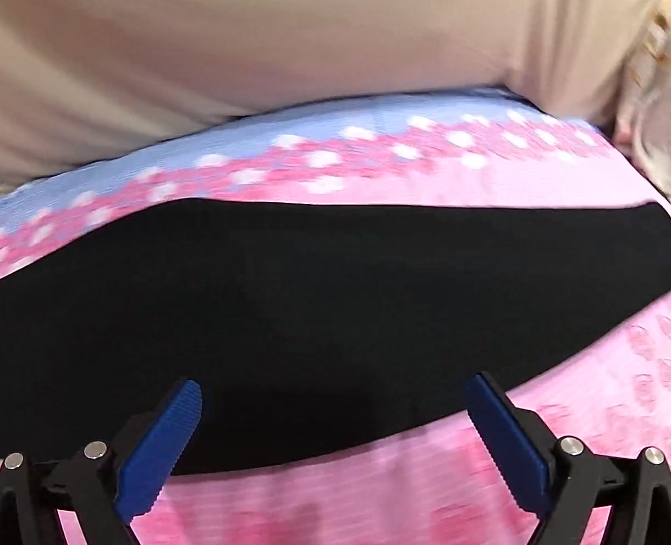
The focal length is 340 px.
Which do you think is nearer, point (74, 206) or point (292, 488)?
point (292, 488)

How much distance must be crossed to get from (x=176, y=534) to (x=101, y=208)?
36.2cm

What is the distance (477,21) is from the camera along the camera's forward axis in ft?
1.106

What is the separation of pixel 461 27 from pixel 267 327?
1.447 feet

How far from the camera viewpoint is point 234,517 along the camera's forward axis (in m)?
0.140

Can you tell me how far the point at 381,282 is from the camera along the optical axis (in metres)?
0.237

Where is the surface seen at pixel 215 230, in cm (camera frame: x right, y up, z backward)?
(-9.9, 3.5, -26.7)

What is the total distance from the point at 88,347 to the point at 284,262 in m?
0.166

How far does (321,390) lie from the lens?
0.188 meters

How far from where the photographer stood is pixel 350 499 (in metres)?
0.149

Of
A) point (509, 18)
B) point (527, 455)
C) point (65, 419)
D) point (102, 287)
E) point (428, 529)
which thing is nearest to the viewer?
point (527, 455)

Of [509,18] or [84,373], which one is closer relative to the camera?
[84,373]

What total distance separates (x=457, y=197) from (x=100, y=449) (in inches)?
13.56

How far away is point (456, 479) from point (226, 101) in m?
0.475

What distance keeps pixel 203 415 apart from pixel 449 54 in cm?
50.2

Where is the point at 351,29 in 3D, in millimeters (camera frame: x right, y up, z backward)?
(19, 282, -320)

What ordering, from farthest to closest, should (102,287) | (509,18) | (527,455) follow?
(509,18) → (102,287) → (527,455)

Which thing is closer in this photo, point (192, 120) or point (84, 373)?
point (84, 373)

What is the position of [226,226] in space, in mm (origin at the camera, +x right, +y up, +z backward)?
(-90, 39, -270)

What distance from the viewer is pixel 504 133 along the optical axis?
43.3 centimetres

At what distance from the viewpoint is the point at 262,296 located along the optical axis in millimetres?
230

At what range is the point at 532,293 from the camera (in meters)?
0.231

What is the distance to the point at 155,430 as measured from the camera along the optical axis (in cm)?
7.7
